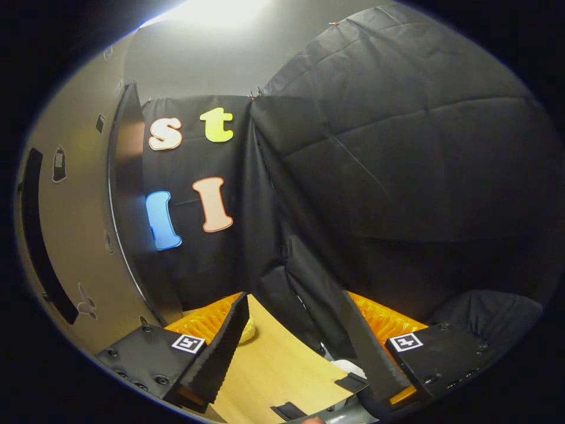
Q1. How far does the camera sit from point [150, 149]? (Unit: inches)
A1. Close to 28.8 inches.

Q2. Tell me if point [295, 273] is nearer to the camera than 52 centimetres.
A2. No

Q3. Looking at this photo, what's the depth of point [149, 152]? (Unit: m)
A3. Estimated at 0.728 metres.

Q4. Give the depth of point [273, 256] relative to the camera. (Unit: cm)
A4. 103.0 centimetres from the camera.

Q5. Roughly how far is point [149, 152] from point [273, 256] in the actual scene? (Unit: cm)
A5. approx 93.1 centimetres

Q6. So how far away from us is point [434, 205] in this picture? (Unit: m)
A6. 0.341 metres.

